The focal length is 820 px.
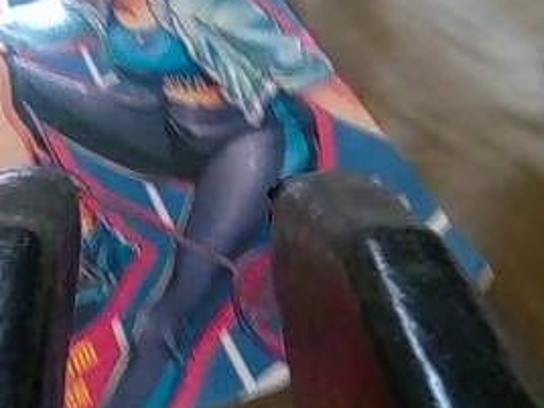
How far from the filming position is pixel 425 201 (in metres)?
0.249

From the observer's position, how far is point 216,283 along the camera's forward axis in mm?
221

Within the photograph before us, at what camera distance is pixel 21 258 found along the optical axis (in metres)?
0.066

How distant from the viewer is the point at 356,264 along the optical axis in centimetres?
7.2

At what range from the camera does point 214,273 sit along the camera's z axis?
0.731ft

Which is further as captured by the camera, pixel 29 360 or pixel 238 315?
pixel 238 315

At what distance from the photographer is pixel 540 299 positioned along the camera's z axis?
27.1cm

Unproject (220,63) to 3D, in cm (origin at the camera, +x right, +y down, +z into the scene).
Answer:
(-1.8, -4.6, 26.7)

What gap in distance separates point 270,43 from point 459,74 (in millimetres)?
66

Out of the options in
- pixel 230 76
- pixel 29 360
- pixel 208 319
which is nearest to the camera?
pixel 29 360

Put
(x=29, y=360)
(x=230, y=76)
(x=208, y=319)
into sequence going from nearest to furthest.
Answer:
(x=29, y=360), (x=208, y=319), (x=230, y=76)

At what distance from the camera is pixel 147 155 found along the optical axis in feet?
0.785

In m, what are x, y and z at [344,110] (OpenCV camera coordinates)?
(0.022, -0.029, 0.263)

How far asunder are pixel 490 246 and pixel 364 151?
51 millimetres

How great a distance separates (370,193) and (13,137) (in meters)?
0.168

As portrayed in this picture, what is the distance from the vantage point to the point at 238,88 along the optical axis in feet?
0.860

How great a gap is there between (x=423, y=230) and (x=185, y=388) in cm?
13.9

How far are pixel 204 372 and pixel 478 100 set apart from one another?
0.139m

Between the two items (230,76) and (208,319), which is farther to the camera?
(230,76)

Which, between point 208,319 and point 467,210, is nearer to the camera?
point 208,319

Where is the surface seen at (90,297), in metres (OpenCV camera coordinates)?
(-0.049, 0.025, 0.211)

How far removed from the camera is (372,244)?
0.240 ft

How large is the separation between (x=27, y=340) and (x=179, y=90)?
20.2 cm
